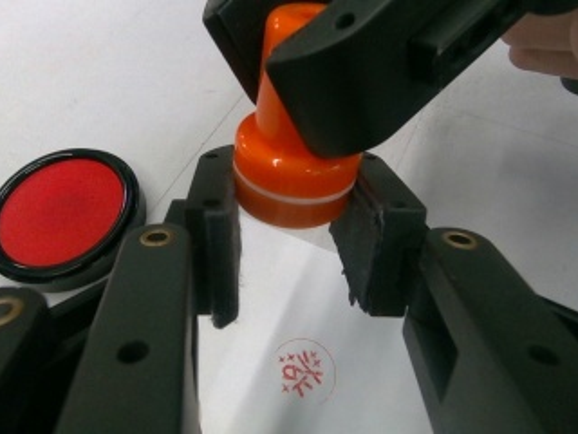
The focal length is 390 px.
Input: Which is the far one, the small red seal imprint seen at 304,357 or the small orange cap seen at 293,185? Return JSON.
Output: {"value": "small red seal imprint"}
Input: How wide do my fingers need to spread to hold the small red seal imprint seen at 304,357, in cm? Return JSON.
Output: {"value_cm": 2.0}
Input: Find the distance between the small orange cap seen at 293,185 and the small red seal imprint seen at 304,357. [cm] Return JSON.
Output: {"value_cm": 8.3}
